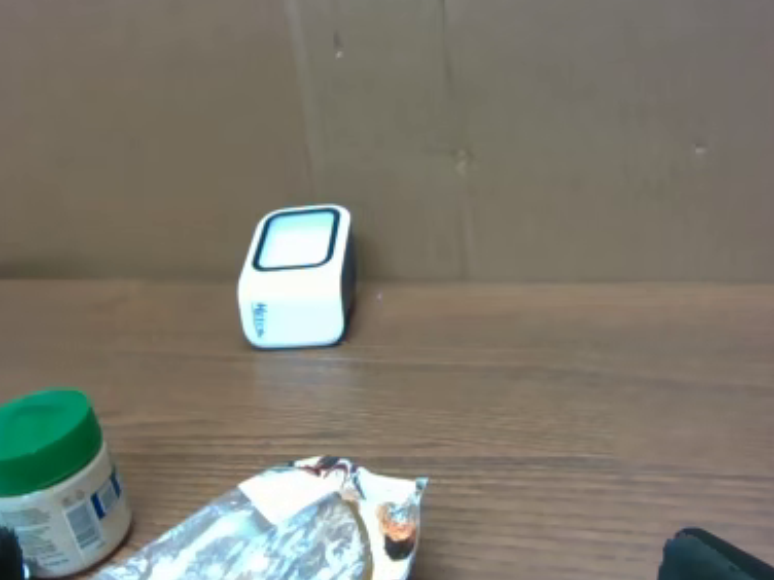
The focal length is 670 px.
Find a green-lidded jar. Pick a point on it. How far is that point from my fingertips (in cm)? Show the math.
Where the fingertips would meet: pixel (342, 559), depth ≈ 9.5 cm
Green-lidded jar: pixel (36, 449), depth ≈ 32.8 cm
Forward = object depth - fingertip depth = 32.8 - 9.5 = 23.3 cm
Right of the fingertips ≈ -15.2 cm
Down from the fingertips ≈ 3.2 cm
Total distance = √(forward² + right² + down²) = √(23.3² + (-15.2)² + 3.2²) = 28.0 cm
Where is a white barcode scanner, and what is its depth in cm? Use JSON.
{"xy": [297, 276], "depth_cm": 55.1}
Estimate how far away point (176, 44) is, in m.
0.66
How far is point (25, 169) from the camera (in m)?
0.82
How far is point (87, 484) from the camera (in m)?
0.34
